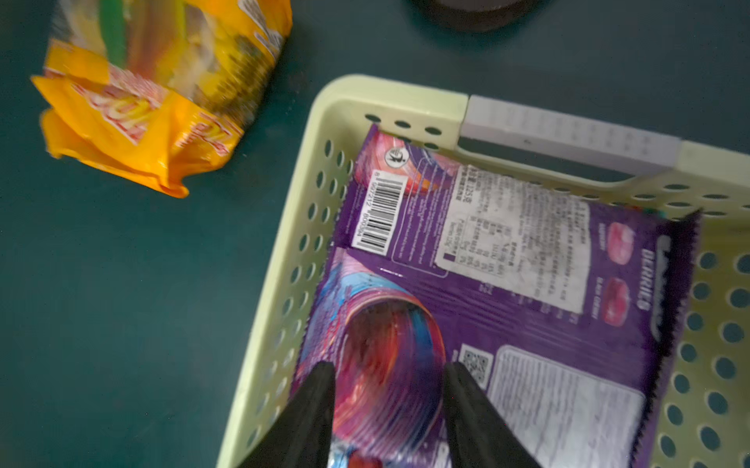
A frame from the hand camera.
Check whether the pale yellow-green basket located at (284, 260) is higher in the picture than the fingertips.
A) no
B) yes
B) yes
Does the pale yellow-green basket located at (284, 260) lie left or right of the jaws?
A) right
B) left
B) left
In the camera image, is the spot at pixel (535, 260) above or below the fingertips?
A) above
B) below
A) above
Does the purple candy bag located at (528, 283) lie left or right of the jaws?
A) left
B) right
B) right
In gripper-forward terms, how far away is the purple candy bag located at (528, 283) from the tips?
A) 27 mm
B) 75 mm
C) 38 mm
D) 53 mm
A) 27 mm
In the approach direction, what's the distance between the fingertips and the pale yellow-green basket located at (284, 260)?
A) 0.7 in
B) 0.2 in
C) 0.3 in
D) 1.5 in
D) 1.5 in
